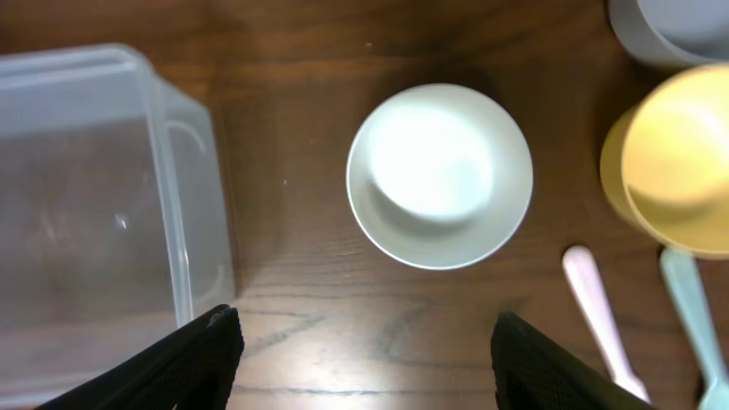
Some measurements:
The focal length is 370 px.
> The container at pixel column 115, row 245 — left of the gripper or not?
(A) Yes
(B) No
(A) Yes
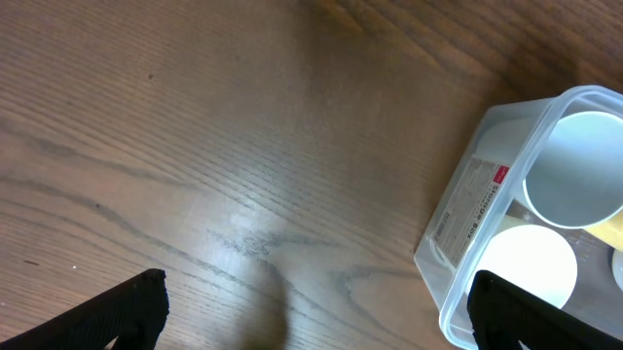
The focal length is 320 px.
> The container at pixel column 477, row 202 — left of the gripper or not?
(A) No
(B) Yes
(A) No
